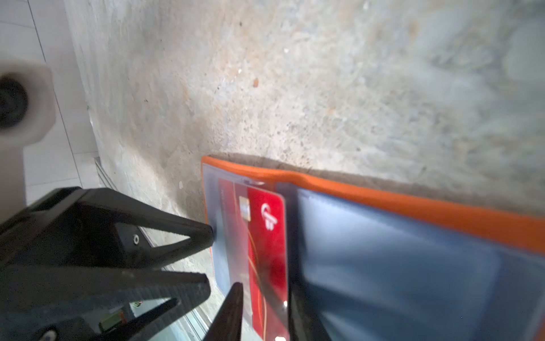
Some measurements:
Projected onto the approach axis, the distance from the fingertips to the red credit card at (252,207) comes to 1.7cm.
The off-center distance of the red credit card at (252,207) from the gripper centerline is 0.4cm left.
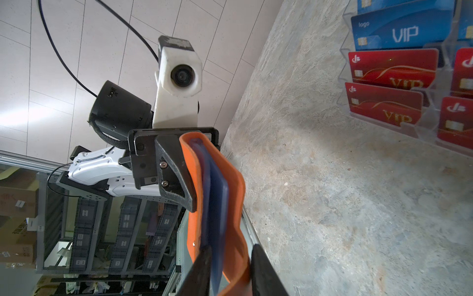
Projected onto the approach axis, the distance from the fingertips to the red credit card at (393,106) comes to 12.6cm.
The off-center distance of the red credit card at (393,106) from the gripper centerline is 18.6cm right.
